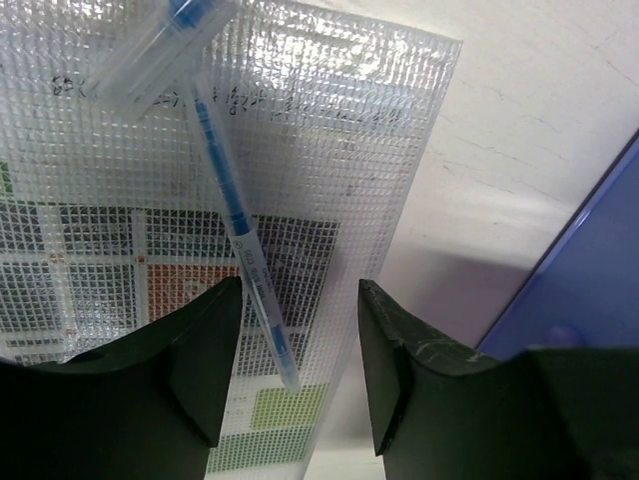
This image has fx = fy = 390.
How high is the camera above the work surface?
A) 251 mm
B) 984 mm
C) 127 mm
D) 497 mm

C

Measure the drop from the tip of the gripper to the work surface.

17 mm

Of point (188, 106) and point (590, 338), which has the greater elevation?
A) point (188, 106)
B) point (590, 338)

B

